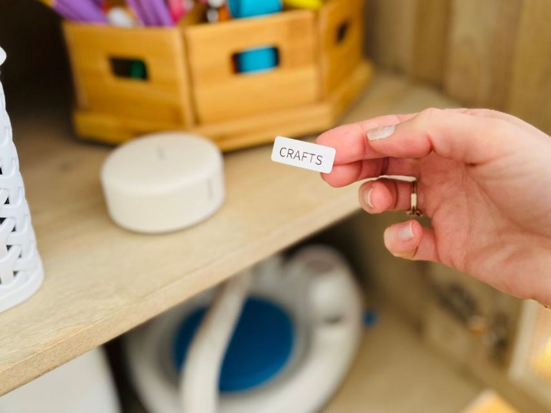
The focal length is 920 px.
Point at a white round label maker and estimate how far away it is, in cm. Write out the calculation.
Pixel: (163, 183)
Edges: (104, 193), (221, 170)
Size in pixels = √((221 − 104)² + (193 − 170)²) = 119 px
Real size ≈ 9.1 cm
Depth = focal length × real size / size in pixels = 920 × 9.1 / 119 = 70.4 cm
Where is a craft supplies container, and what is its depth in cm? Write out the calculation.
Pixel: (211, 76)
Edges: (77, 89), (365, 60)
Size in pixels = √((365 − 77)² + (89 − 60)²) = 289 px
Real size ≈ 24.5 cm
Depth = focal length × real size / size in pixels = 920 × 24.5 / 289 = 78.0 cm
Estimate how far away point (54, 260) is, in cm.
67.1
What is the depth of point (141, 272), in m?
0.661
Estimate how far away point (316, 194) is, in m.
0.728
